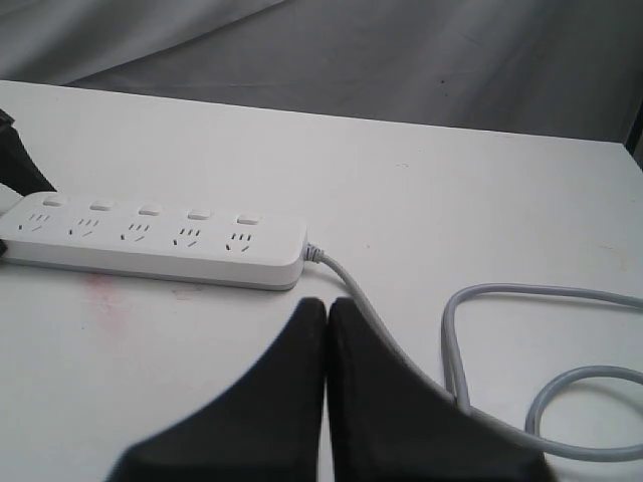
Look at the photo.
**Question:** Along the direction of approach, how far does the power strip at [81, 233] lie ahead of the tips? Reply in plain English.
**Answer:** The axial distance from the jaws to the power strip at [81, 233] is 26.9 cm.

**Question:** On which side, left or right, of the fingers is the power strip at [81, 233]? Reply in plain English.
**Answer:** To bring the tool in line with the power strip at [81, 233], nudge it left.

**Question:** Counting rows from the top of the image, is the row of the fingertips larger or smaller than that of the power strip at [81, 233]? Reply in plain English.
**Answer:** The row number is larger for the fingertips.

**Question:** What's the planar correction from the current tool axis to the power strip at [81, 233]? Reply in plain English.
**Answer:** The sideways and vertical offset from the gripper's axis to the power strip at [81, 233] is 18.8 cm to the left and 7.4 cm down.

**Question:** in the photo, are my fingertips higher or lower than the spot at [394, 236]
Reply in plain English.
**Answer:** The fingertips are lower in the photo.

